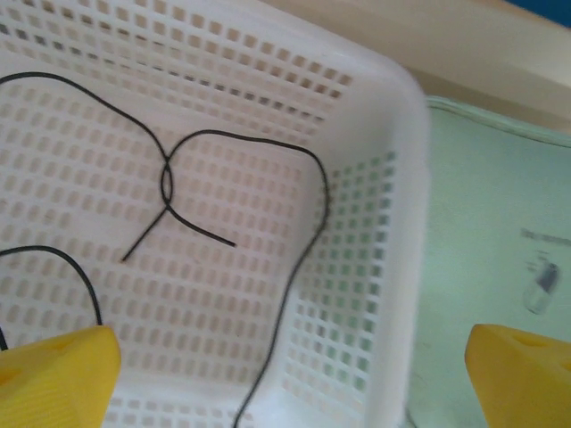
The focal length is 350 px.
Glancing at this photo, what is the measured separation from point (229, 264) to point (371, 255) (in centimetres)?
10.6

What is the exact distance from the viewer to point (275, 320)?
26.2cm

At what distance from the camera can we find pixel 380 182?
21.8 centimetres

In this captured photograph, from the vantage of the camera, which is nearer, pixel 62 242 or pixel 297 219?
pixel 62 242

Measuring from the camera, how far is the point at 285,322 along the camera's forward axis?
0.851 feet

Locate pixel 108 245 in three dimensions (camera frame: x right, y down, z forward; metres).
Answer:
(-0.120, 0.022, 0.236)

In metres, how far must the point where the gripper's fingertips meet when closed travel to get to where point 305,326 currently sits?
0.155

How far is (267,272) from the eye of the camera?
26.6cm

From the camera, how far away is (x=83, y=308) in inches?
8.87

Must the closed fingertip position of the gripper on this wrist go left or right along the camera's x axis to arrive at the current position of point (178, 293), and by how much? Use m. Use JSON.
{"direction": "left", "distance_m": 0.076}

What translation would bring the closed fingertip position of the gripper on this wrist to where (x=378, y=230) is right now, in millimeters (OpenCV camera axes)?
(53, -25, 115)

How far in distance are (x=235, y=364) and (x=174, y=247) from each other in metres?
0.094

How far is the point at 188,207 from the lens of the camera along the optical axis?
256 mm

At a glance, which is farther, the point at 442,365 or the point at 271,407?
the point at 271,407

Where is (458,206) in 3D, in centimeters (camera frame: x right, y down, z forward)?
(11.1, -0.5, 22.6)

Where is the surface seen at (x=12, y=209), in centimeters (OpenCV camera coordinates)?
(-17.6, -0.2, 22.3)

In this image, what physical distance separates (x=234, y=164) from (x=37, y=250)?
140 millimetres

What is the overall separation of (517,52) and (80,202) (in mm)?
331

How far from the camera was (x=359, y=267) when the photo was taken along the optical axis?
21.3 centimetres

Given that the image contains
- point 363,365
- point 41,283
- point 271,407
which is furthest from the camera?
point 271,407

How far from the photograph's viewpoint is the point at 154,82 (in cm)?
24.6

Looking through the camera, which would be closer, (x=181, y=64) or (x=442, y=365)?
(x=442, y=365)

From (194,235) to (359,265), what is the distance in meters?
0.119

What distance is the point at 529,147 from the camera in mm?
255

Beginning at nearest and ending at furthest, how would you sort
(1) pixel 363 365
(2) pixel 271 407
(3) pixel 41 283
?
(1) pixel 363 365 < (3) pixel 41 283 < (2) pixel 271 407

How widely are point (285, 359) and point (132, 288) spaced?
118 millimetres

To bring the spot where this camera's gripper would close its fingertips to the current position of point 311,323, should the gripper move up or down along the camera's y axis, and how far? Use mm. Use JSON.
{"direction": "down", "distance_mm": 40}
